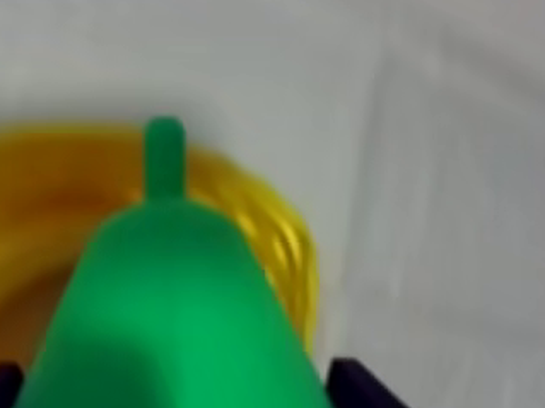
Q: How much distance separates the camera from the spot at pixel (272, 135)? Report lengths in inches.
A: ~15.6 inches
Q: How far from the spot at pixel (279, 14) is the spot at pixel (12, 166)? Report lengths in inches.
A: ~9.0 inches
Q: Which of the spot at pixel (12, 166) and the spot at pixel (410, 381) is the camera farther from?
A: the spot at pixel (410, 381)
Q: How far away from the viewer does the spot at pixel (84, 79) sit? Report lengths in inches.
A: ~13.9 inches
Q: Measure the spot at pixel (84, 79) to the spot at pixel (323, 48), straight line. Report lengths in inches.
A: ~6.1 inches
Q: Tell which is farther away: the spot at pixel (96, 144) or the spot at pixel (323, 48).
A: the spot at pixel (323, 48)
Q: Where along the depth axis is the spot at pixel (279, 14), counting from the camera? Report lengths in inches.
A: ~16.1 inches
